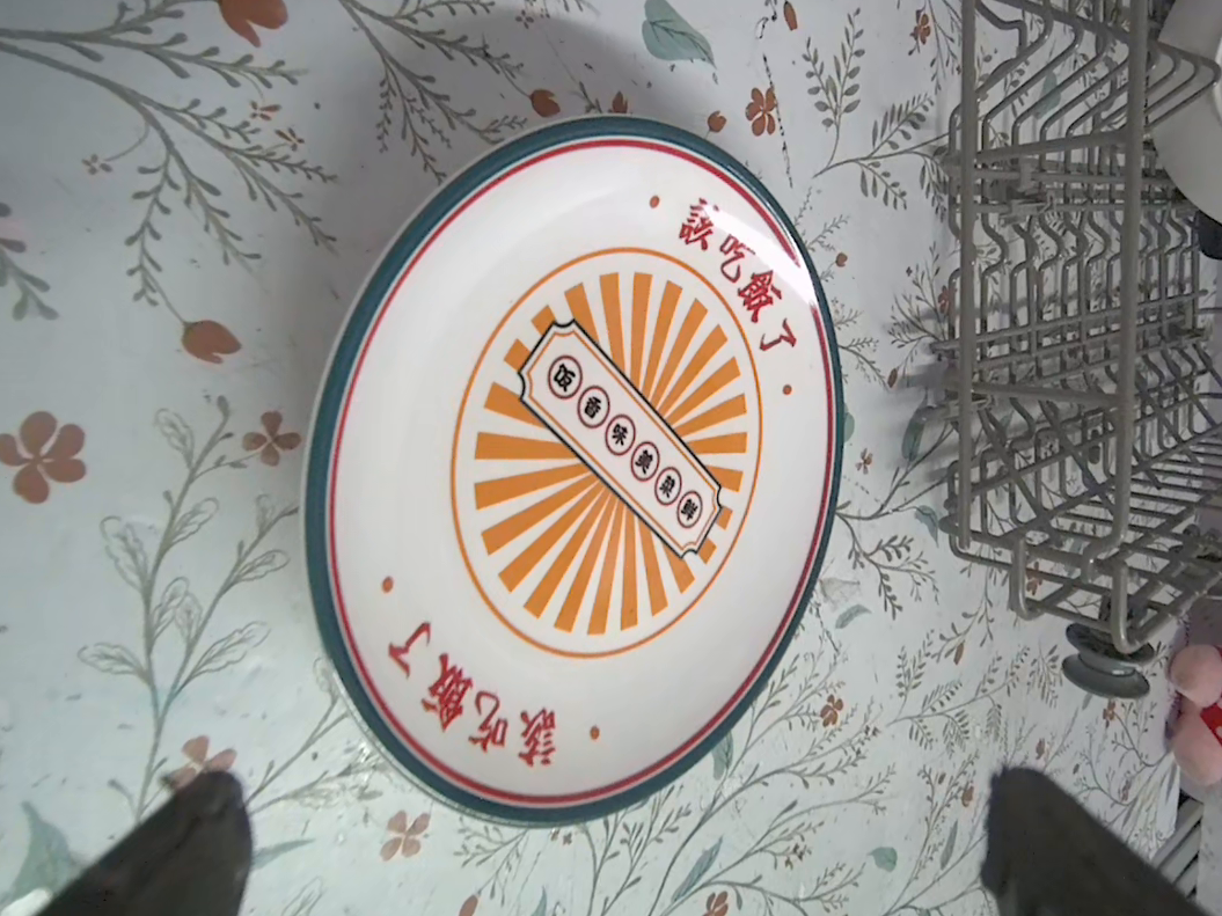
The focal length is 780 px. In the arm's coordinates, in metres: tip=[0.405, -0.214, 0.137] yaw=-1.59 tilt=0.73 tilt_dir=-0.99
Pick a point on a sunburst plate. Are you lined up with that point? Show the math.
Sunburst plate: pixel (605, 461)
Spot straight below the gripper: (379, 581)
Gap right in the picture ≈ 0.067 m
Gap up in the picture ≈ 0.016 m
Picture right, in the arm's axes = (cos(yaw), sin(yaw)) = (cos(-1.59), sin(-1.59)) = (-0.019, -1.000)
Picture up, in the arm's axes = (-sin(yaw), cos(yaw)) = (1.000, -0.019)
Move = gap right * picture right + gap up * picture up = 0.067 * (-0.019, -1.000) + 0.016 * (1.000, -0.019) = (0.015, -0.067) m
Target = tip + move = (0.405, -0.214) + (0.015, -0.067) = (0.420, -0.281) m
Distance to move = sqrt(0.015^2 + (-0.067)^2) = 0.069 m
Lined up (within 0.02 m)? 0.069 >= 0.02, so no
